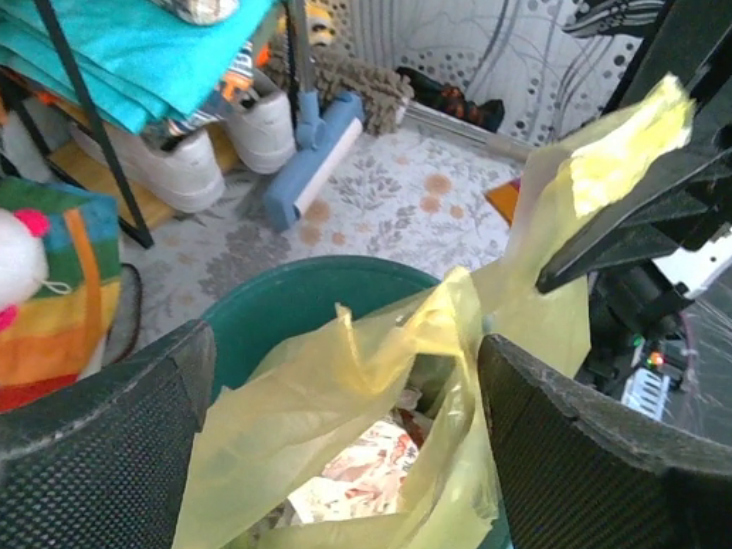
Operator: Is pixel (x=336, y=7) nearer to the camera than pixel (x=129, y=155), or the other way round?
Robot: pixel (x=129, y=155)
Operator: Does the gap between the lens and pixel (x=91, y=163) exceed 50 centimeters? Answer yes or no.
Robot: Yes
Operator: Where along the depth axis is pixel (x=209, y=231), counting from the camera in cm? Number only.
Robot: 73.1
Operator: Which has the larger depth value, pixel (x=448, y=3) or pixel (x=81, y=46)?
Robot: pixel (x=448, y=3)
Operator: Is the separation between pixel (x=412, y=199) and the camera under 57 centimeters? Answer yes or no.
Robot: No
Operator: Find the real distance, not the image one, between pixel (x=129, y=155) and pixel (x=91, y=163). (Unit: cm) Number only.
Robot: 10.6
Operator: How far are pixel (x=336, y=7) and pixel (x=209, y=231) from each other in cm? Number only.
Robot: 45.7
